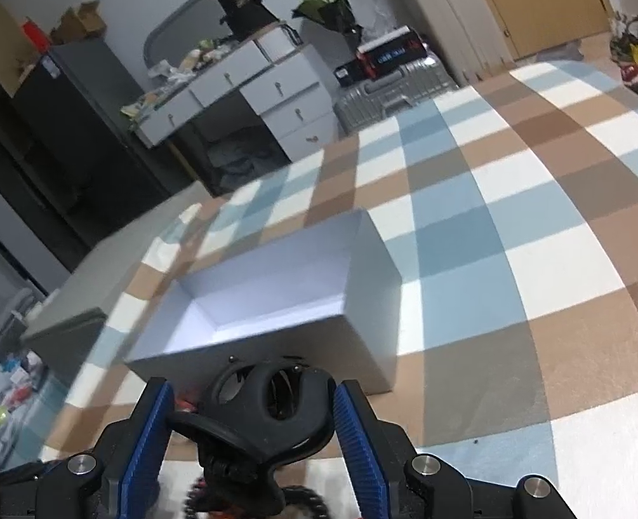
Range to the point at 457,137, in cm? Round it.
Estimated at 41 centimetres.
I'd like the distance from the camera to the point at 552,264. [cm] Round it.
Estimated at 21 centimetres.
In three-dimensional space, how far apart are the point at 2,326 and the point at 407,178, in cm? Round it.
Looks like 180 centimetres.
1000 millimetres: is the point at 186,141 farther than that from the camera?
yes
